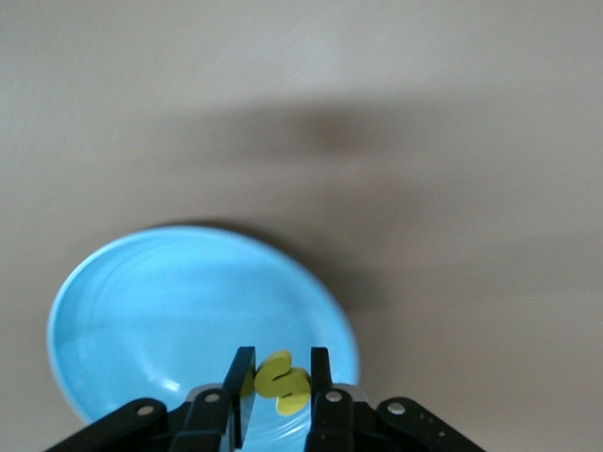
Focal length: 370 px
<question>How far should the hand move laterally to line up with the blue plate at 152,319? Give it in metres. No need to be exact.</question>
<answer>About 0.09 m to the left.</answer>
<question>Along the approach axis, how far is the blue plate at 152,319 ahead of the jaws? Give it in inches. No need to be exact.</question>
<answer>About 3 in along the axis.</answer>
